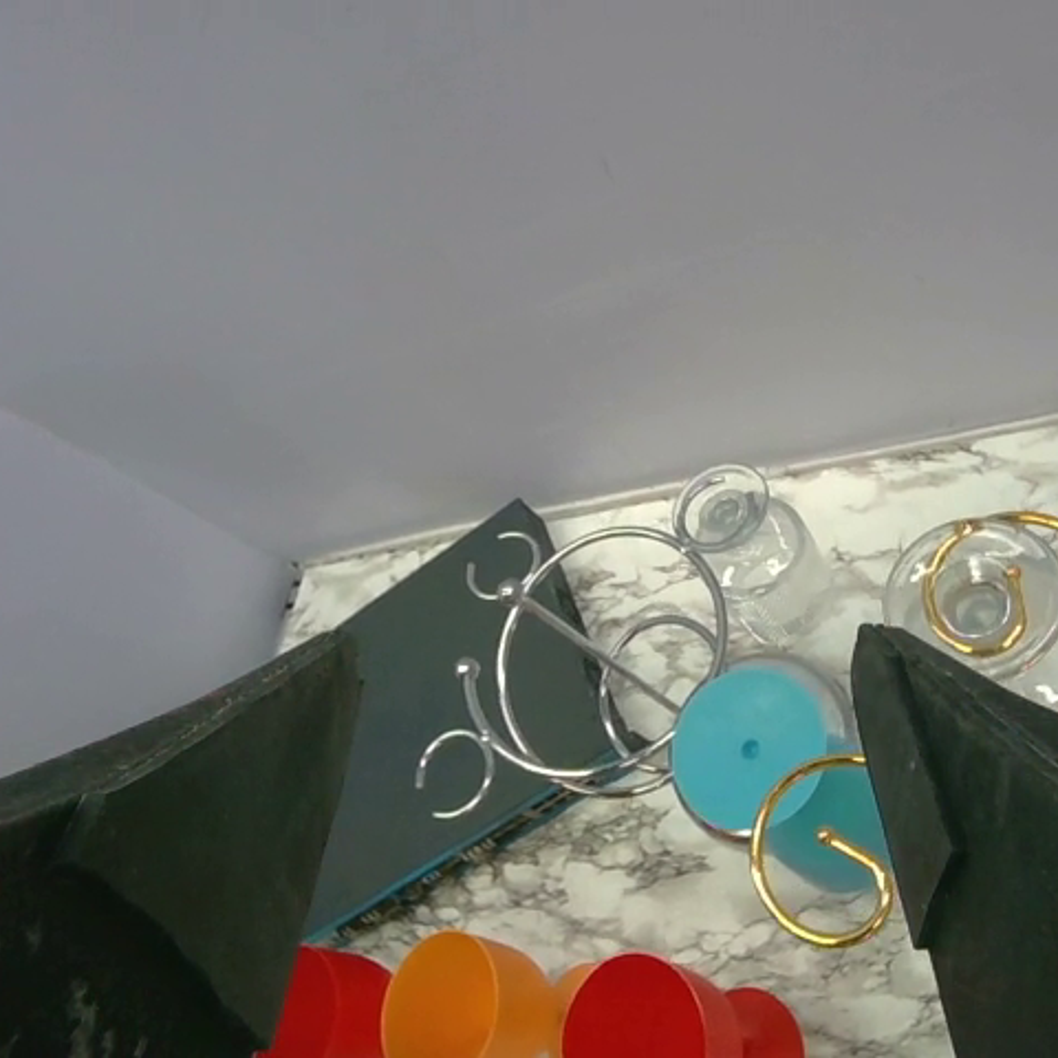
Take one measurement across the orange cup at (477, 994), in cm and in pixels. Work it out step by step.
Real span ≈ 10.4 cm
Opposite edges: (386, 994), (558, 994)
Span in pixels = 558 − 386 = 172 px
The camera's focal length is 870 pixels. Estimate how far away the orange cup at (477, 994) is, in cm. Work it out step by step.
Distance = focal length × real span / span in pixels = 870 × 10.4 / 172 = 52.6 cm
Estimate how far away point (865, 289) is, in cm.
59.0
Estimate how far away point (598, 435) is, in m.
0.773
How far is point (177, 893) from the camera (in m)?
0.090
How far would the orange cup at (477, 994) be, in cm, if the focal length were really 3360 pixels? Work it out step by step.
Distance = focal length × real span / span in pixels = 3360 × 10.4 / 172 = 203.2 cm
